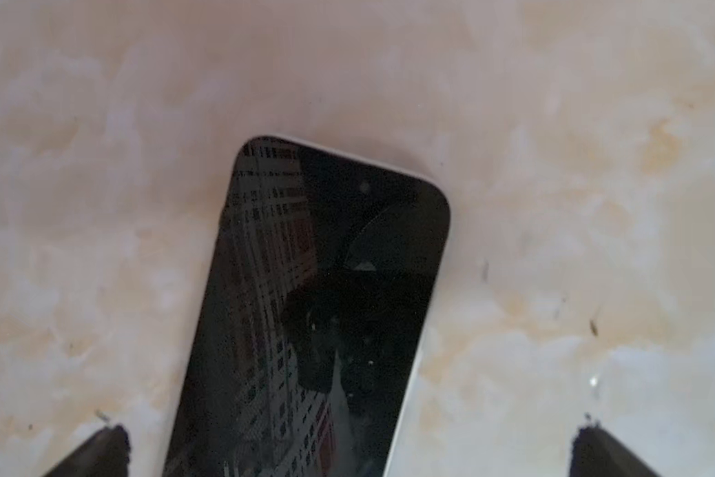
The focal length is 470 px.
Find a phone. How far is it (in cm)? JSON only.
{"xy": [332, 226], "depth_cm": 14.3}
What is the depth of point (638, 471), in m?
0.080
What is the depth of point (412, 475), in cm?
14.9
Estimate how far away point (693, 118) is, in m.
0.134
